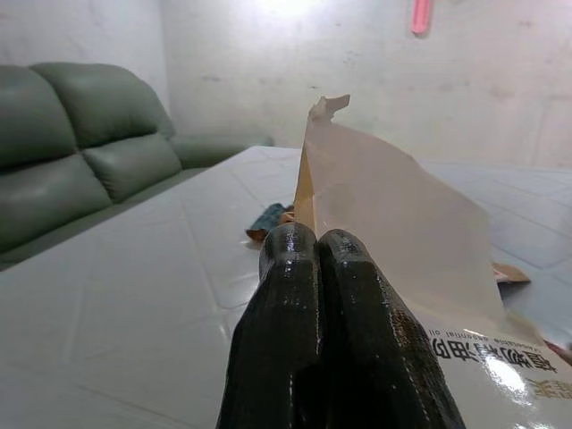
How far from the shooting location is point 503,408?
9.7 centimetres

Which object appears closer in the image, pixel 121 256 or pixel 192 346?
pixel 192 346

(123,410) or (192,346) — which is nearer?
(123,410)

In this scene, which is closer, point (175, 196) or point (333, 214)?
point (333, 214)

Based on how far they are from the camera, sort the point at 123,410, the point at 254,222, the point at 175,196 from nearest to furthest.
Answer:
the point at 123,410
the point at 254,222
the point at 175,196

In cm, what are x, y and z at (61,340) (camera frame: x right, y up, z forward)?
(-17.2, -9.8, 27.6)

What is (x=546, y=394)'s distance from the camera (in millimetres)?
104

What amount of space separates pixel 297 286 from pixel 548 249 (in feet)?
1.510

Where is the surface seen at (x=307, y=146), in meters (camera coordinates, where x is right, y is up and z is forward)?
(0.008, 0.026, 0.142)

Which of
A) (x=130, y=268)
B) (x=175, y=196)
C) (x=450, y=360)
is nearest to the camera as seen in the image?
(x=450, y=360)

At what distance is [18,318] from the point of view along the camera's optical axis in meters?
0.300

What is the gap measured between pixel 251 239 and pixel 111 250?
0.527 feet

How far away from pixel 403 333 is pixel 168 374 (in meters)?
0.225

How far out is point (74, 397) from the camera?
0.228 metres

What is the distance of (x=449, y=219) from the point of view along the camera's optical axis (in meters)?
0.174

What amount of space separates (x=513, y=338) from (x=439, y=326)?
0.030m

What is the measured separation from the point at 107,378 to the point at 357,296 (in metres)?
0.240

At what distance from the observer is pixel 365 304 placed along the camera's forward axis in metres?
0.065

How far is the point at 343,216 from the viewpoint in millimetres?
137

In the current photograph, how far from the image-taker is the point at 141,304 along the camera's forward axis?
0.319 m

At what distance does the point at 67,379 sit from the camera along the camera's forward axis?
0.790 ft

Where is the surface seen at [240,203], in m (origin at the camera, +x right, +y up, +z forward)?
(-0.073, 0.013, 0.568)

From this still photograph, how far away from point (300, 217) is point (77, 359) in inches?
8.88
